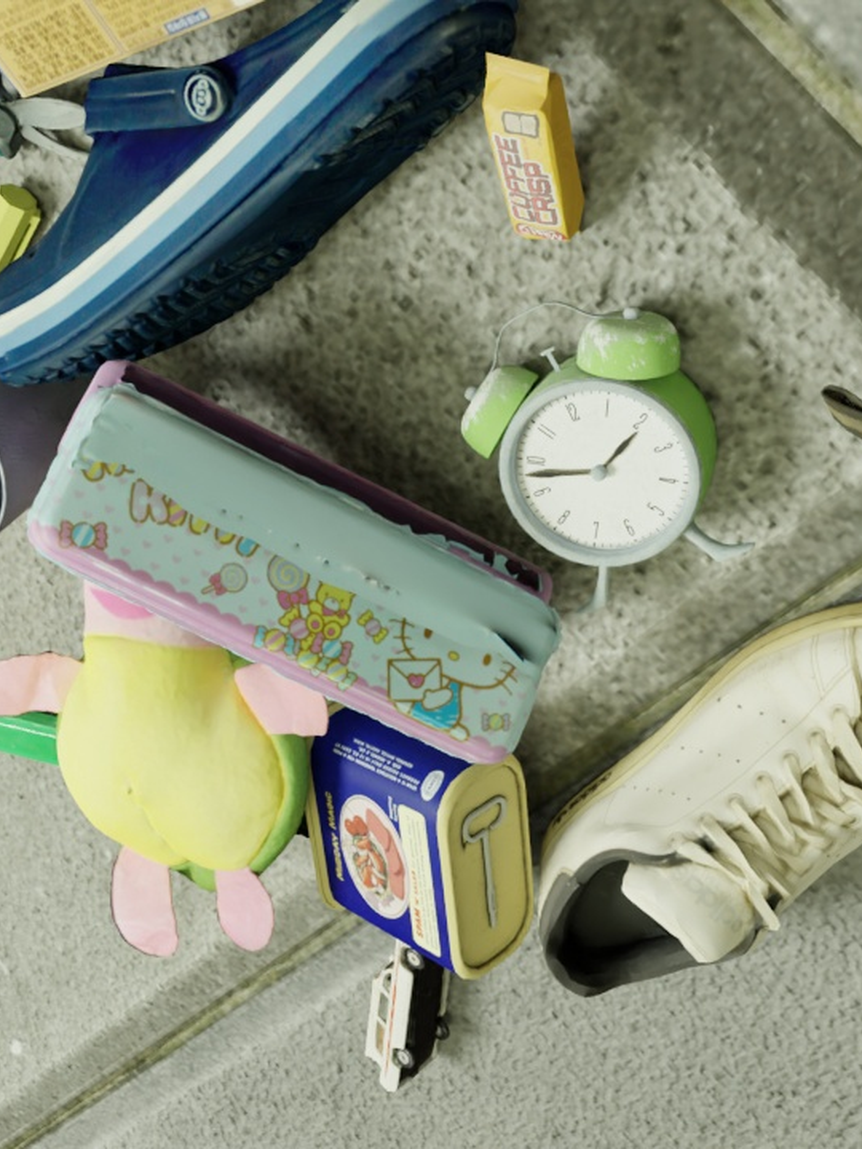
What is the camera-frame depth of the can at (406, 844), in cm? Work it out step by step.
Edge pixels: (336, 709), (485, 973)
Actual size across the line of sight ≈ 14.0 cm
Size in pixels = √((485 − 336)² + (973 − 709)²) = 303 px
Focal length ≈ 1460 px
Depth = focal length × actual size ÷ size in pixels = 1460 × 14.0 ÷ 303 = 67.5 cm
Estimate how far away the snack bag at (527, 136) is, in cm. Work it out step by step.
Edge pixels: (515, 59), (550, 240)
Actual size across the line of sight ≈ 6.7 cm
Size in pixels = √((550 − 515)² + (240 − 59)²) = 184 px
Depth = focal length × actual size ÷ size in pixels = 1460 × 6.7 ÷ 184 = 53.2 cm
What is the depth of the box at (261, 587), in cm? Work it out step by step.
Edge pixels: (58, 446), (540, 685)
Actual size across the line of sight ≈ 21.7 cm
Size in pixels = √((540 − 58)² + (685 − 446)²) = 538 px
Depth = focal length × actual size ÷ size in pixels = 1460 × 21.7 ÷ 538 = 58.9 cm
